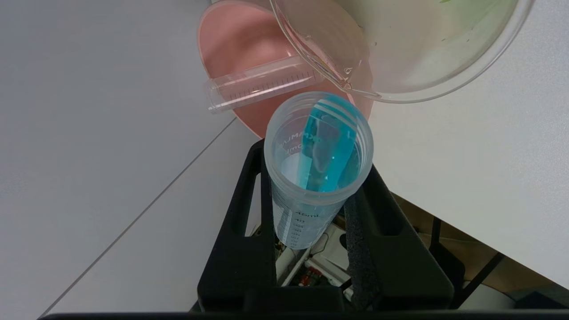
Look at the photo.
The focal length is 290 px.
Q1. Give the depth of the emptied graduated tube @ <262, 86> relative to the camera.
A: 8.0 centimetres
B: 16.9 centimetres
C: 11.6 centimetres
D: 24.7 centimetres
A1. D: 24.7 centimetres

Q2. Give me the range from the camera to the pink bowl @ <231, 44>.
A: 16.7 centimetres
B: 24.9 centimetres
A2. B: 24.9 centimetres

Q3. In this picture, how far from the camera is the point at <293, 51>?
A: 12.9 centimetres
B: 26.0 centimetres
A3. B: 26.0 centimetres

Q4. Distance from camera: which is greater, the point at <179, 24> or the point at <85, 276>?
A: the point at <179, 24>
B: the point at <85, 276>
A4. B: the point at <85, 276>

Q5. What is the depth value of the point at <534, 234>?
A: 17.9 centimetres
B: 26.7 centimetres
A5. B: 26.7 centimetres

Q6. Is it the point at <14, 159> or the point at <501, 244> that's closer to the camera?
A: the point at <14, 159>
B: the point at <501, 244>
A6. A: the point at <14, 159>

